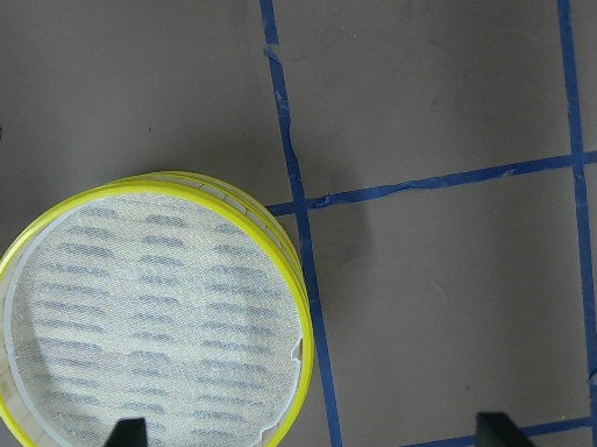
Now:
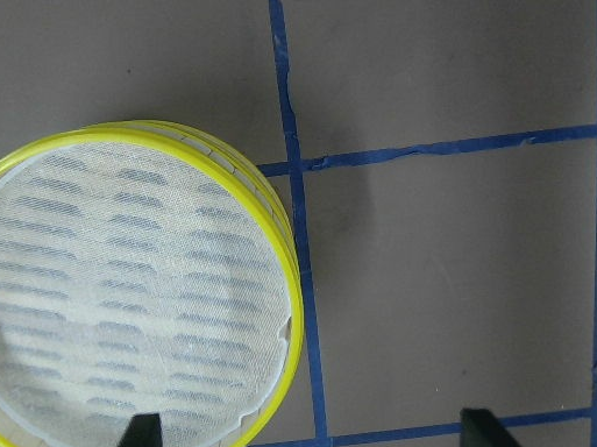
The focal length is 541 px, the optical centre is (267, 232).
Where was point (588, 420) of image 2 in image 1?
[589, 429]
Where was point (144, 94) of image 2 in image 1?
[164, 148]
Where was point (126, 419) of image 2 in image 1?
[158, 439]
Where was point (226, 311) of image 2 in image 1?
[244, 336]
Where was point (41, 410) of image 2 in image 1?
[82, 433]
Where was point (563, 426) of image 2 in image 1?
[566, 436]
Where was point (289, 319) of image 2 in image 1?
[300, 341]
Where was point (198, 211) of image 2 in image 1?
[216, 248]
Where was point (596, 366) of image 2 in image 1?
[591, 376]
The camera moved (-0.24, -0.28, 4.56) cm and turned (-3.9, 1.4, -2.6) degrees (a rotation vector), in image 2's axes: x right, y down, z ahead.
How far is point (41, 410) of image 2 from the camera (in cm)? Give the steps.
Match in image 1: (82, 433)
Lens distortion: small
With the camera's turn undone = (82, 433) rotated by (3.9, -1.4, 2.6) degrees = (63, 385)
Parallax in y = 385 − 410 = -25 px
Pixels from centre = 385 − 232 = 153 px
Depth = (focal length × move down − pixels from centre × move ahead) / parallax = (541 × (-0.28) − 153 × 4.56) / (-25) = (-151.48 − 697.68) / (-25) = -849.16 / (-25) = 34.0 cm
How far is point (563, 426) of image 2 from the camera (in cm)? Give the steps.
Match in image 1: (566, 436)
Lens distortion: small
With the camera's turn undone = (566, 436) rotated by (3.9, -1.4, 2.6) degrees = (534, 405)
Parallax in x = 534 − 563 = -29 px
Pixels from centre = 534 − 267 = 267 px
Depth = (focal length × move right − pixels from centre × move ahead) / parallax = (541 × (-0.24) − 267 × 4.56) / (-29) = (-129.84 − 1217.52) / (-29) = -1347.36 / (-29) = 46.5 cm
